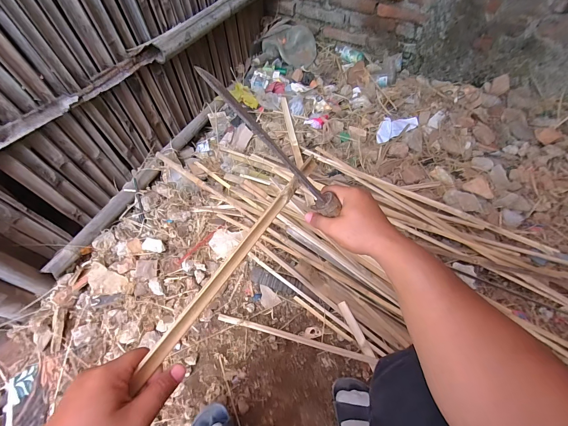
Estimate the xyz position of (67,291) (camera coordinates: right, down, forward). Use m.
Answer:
(-0.570, 0.208, 0.722)

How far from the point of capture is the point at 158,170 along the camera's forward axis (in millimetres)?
922

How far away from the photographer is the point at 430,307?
0.286m

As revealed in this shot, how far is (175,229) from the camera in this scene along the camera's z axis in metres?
0.844

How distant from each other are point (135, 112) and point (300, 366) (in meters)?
0.876

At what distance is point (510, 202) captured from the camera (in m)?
0.848

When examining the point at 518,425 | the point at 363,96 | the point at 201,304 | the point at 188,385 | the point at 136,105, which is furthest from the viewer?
the point at 363,96

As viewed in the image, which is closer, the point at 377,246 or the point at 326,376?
the point at 377,246

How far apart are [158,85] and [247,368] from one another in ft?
2.936

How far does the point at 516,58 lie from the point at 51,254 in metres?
1.763

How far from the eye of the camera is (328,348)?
68.0 centimetres

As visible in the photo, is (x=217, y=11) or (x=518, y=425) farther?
(x=217, y=11)

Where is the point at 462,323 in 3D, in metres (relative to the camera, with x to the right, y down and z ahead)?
(0.172, 0.107, 0.265)

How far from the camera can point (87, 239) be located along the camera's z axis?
2.527 ft

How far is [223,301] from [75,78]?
0.681m

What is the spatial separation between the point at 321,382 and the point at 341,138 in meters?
0.793

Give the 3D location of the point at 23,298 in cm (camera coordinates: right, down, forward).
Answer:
(-66.1, 21.8, 69.7)

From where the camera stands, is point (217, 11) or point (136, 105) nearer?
point (136, 105)

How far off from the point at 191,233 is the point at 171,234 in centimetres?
6.0

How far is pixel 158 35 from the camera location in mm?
835

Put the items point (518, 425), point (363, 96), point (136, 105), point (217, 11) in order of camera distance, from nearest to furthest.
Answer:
1. point (518, 425)
2. point (136, 105)
3. point (217, 11)
4. point (363, 96)

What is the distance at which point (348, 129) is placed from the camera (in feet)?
3.411

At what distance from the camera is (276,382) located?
0.675 m
